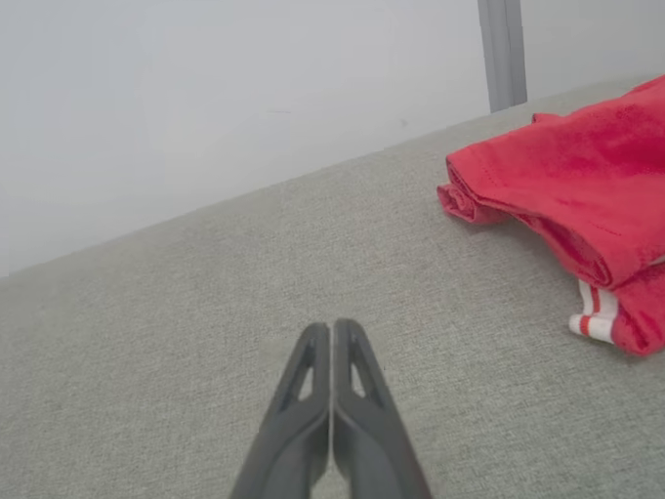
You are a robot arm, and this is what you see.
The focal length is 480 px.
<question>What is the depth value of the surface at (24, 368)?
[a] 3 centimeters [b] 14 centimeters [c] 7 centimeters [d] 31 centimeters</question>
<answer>[d] 31 centimeters</answer>
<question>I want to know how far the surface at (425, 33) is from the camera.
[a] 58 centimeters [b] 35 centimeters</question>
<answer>[a] 58 centimeters</answer>
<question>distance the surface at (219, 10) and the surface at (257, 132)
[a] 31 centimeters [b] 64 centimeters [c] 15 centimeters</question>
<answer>[c] 15 centimeters</answer>
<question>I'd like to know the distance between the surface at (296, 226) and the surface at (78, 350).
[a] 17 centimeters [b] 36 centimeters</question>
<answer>[a] 17 centimeters</answer>
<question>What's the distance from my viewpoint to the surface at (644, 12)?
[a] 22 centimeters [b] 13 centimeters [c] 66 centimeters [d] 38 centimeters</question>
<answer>[c] 66 centimeters</answer>
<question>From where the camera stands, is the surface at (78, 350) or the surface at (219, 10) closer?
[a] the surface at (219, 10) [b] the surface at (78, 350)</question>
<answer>[b] the surface at (78, 350)</answer>
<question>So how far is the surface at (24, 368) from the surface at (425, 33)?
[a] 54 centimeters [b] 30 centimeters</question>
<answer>[a] 54 centimeters</answer>
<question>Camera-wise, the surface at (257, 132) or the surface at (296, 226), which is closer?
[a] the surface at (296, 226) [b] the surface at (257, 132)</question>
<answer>[a] the surface at (296, 226)</answer>
